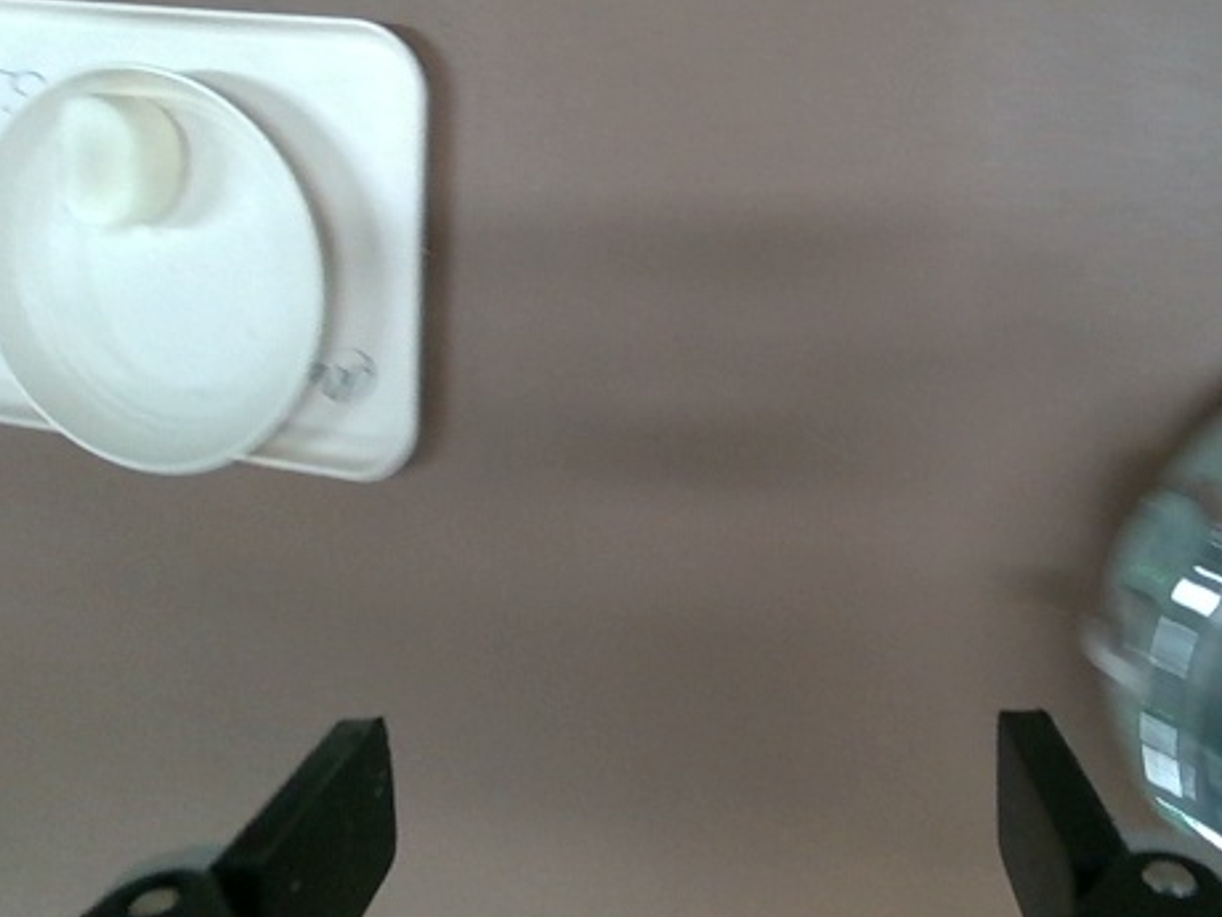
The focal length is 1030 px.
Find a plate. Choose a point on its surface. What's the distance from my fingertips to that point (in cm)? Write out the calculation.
Where the fingertips would meet: at (696, 732), depth ≈ 16.4 cm
Plate: at (158, 338), depth ≈ 52.9 cm
Forward = object depth − fingertip depth = 52.9 − 16.4 = 36.5 cm
Right of the fingertips ≈ -30.3 cm
Down from the fingertips ≈ -6.9 cm
Total distance = √(forward² + right² + down²) = √(36.5² + (-30.3)² + (-6.9)²) = 47.9 cm
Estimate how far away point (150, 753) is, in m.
0.59
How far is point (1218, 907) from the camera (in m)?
0.10
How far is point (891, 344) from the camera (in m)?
0.46
